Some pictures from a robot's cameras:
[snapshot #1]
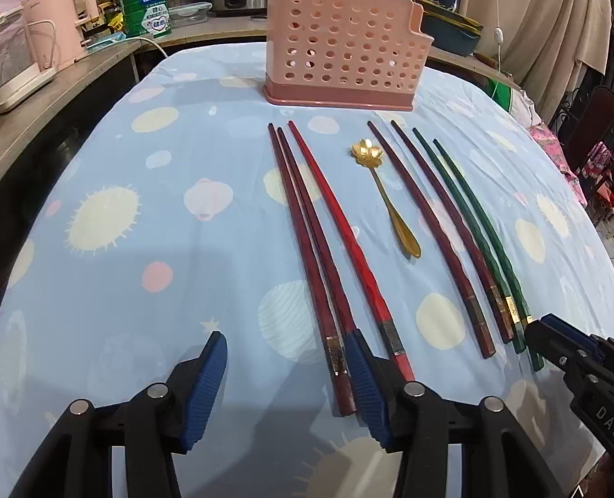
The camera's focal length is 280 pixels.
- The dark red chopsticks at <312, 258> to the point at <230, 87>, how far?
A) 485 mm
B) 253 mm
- B
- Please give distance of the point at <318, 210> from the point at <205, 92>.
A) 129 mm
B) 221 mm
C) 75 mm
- B
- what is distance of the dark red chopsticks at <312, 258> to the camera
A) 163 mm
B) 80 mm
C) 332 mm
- A
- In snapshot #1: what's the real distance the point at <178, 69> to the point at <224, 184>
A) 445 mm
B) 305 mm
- B
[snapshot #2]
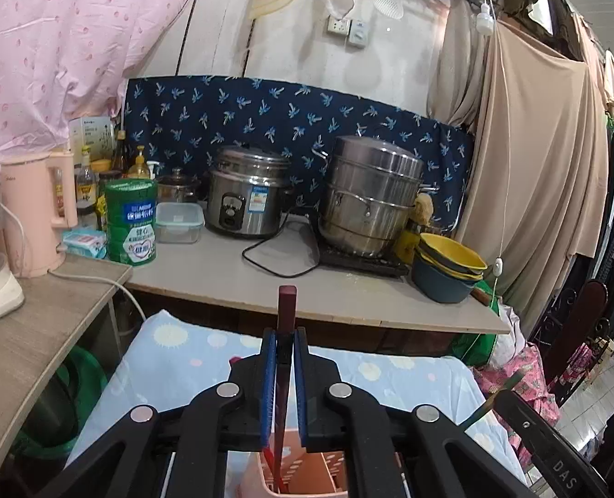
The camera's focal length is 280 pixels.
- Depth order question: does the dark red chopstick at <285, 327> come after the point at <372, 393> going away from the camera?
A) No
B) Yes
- A
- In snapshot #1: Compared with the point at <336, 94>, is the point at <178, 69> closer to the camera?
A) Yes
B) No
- B
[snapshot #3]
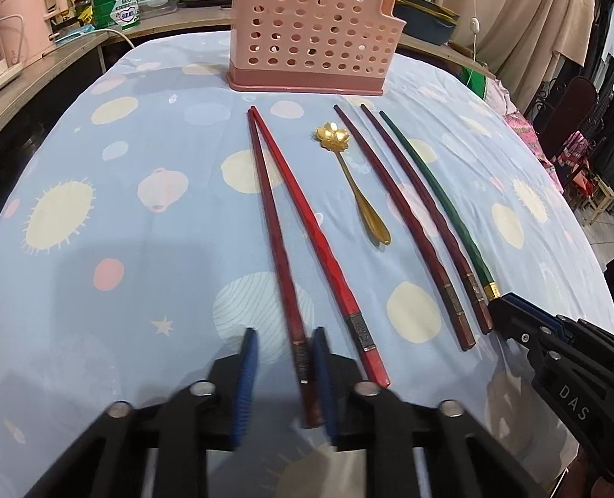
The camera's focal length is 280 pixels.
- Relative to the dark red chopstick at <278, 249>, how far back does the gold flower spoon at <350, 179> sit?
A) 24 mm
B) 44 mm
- B
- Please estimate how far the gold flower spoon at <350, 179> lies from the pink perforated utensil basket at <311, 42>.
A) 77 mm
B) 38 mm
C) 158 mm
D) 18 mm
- C
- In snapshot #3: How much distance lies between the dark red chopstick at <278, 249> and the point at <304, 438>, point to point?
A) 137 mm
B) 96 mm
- B
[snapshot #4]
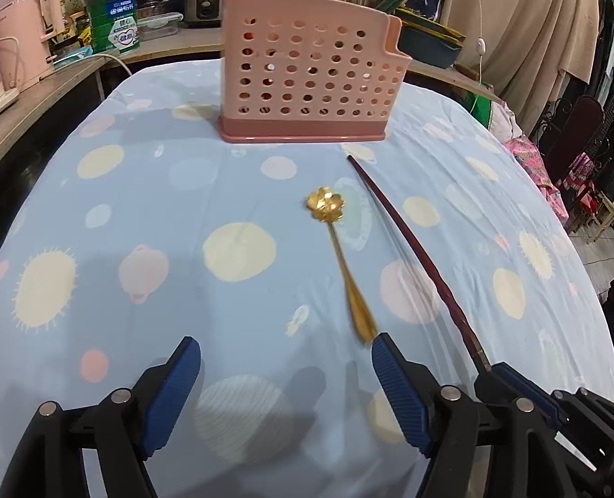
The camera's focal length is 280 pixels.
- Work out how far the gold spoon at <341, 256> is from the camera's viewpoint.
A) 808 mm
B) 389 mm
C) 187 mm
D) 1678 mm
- C
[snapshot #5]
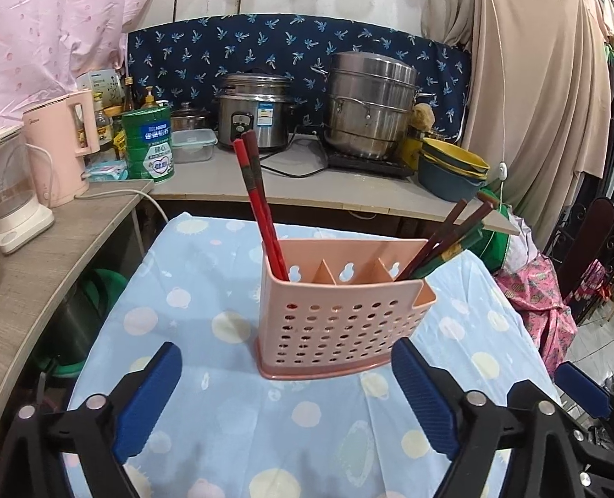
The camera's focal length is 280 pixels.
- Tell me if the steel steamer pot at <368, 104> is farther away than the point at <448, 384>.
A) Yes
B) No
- A
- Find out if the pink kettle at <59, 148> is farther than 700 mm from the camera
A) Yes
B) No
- B
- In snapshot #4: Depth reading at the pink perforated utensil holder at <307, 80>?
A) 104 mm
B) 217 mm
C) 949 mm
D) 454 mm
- B
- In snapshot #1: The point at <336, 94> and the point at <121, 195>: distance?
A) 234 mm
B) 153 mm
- A
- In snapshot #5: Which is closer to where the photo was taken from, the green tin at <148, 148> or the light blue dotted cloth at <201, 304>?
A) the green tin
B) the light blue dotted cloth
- B
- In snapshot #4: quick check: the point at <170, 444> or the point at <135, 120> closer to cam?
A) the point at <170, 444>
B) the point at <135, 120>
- A
